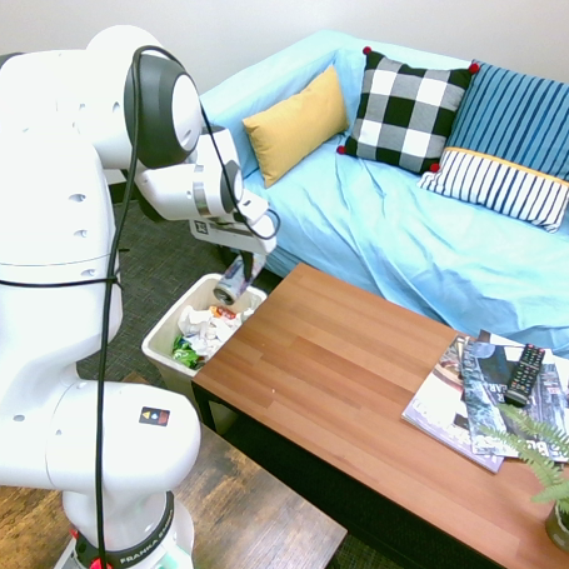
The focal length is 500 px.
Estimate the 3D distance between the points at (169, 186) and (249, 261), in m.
0.294
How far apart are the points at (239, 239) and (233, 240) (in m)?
0.019
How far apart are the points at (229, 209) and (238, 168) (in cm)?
7.4
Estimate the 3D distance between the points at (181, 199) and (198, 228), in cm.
22.4
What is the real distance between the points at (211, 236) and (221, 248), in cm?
3.5
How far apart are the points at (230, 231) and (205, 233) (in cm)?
7.3
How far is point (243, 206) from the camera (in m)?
0.974
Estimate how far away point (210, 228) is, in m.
1.057
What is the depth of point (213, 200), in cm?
85.8
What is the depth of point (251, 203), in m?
0.984
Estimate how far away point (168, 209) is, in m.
0.863
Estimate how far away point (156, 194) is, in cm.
82.3
